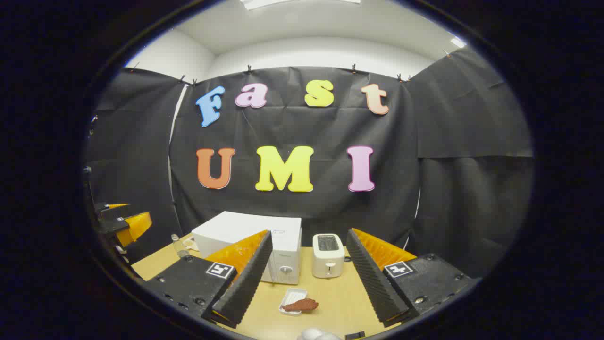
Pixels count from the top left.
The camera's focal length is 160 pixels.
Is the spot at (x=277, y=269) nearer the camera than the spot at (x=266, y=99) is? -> yes
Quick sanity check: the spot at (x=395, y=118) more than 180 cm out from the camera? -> no
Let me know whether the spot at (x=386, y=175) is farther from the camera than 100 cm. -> no
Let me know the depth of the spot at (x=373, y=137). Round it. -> ~84 cm
